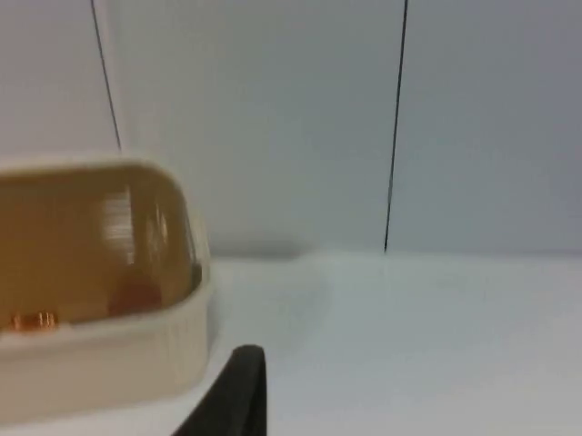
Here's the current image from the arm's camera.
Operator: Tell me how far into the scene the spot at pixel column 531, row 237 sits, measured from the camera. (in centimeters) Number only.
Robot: 87.7
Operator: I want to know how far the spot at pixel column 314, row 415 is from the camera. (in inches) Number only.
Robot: 24.0
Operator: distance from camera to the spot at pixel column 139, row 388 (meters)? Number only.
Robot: 0.613
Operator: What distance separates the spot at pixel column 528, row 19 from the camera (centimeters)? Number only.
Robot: 69.9
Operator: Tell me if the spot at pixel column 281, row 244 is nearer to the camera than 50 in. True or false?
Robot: True.
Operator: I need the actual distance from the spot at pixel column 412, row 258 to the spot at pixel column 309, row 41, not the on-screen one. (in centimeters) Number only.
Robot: 37.8
